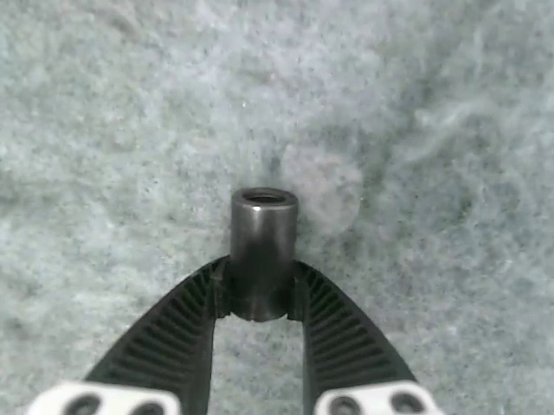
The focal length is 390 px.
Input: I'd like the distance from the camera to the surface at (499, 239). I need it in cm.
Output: about 13.2 cm
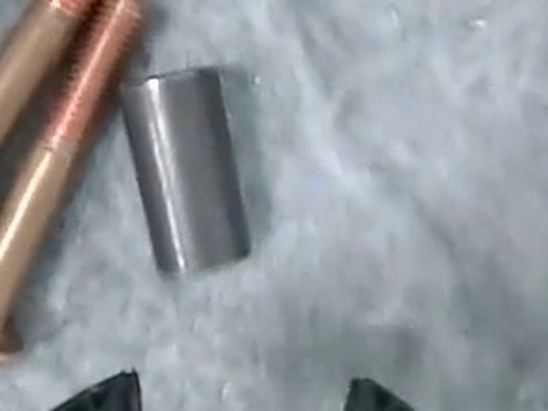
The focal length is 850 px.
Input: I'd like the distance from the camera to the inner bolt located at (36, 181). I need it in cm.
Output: about 15.2 cm
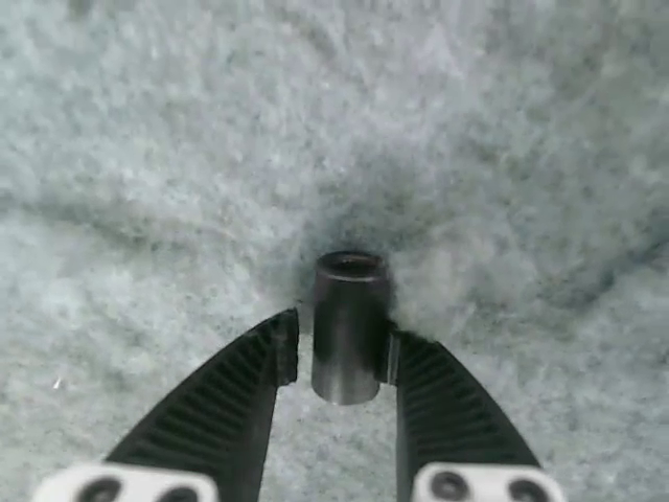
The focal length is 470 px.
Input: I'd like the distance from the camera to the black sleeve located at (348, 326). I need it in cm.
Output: about 11.2 cm
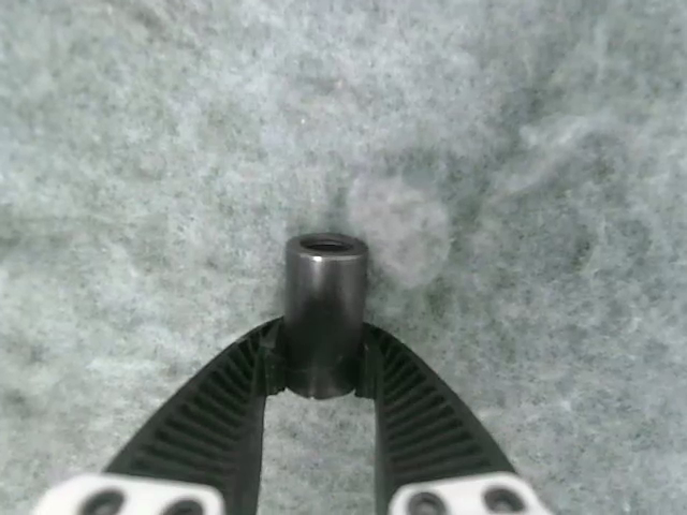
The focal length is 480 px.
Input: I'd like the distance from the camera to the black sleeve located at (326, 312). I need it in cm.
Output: about 11.0 cm
